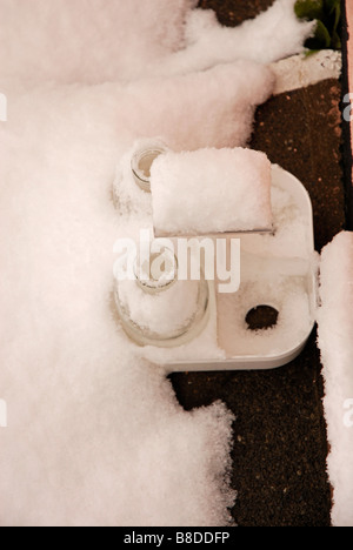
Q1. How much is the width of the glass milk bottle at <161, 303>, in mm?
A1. 78 millimeters

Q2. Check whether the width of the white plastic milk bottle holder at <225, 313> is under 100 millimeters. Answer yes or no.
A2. no

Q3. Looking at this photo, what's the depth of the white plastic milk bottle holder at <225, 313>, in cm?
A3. 78 centimeters

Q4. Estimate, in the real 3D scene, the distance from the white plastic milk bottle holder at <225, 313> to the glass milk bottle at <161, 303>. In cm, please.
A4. 10 centimeters

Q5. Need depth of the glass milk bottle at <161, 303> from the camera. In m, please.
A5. 0.70 meters

